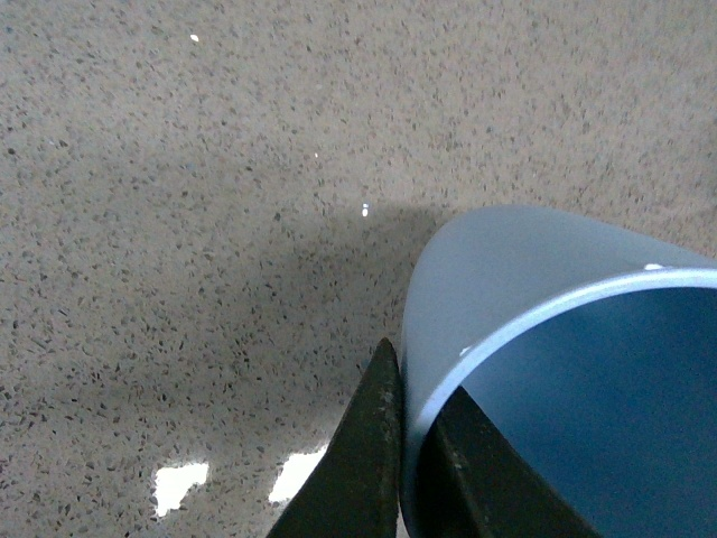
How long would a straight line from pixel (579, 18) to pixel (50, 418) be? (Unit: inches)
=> 13.6 in
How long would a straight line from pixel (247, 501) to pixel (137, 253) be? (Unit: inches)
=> 4.3 in
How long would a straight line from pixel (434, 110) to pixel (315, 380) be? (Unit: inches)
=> 5.8 in
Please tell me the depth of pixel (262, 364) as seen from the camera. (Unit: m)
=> 0.186 m
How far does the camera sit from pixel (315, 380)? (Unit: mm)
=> 190 mm
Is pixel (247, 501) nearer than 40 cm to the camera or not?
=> Yes
